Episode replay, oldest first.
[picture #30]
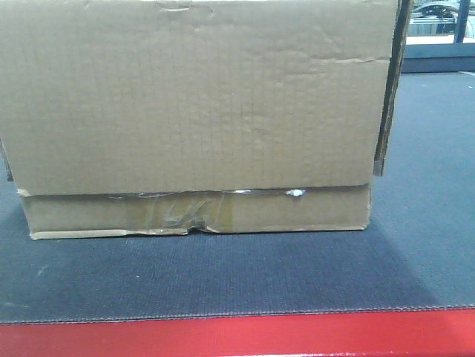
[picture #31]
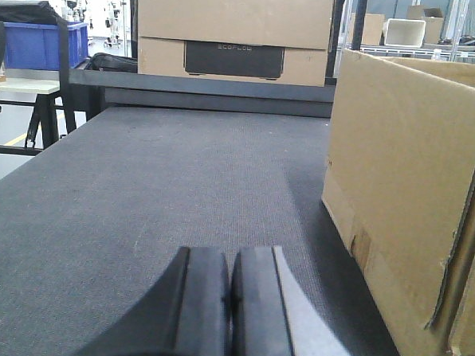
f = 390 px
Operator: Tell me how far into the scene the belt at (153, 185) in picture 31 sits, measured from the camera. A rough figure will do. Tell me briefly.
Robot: 57 centimetres.
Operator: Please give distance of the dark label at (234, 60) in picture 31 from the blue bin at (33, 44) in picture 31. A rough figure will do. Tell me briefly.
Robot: About 74 centimetres, straight-line.
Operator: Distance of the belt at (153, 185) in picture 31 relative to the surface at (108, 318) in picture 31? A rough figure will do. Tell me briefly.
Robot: Looks like 27 centimetres.
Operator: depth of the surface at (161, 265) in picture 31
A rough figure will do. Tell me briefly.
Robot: About 39 centimetres.
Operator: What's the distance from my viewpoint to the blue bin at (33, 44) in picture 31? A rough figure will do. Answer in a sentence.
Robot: The camera is 132 centimetres from the blue bin at (33, 44) in picture 31.
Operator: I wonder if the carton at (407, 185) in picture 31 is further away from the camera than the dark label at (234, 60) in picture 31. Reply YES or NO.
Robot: NO.
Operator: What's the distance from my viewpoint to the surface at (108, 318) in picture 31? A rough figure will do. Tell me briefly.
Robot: About 32 centimetres.
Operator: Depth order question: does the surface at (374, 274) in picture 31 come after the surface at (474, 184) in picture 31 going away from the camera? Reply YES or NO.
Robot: YES.
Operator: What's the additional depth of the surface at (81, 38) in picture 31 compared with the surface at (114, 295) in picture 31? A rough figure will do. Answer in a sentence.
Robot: It's 101 centimetres deeper.
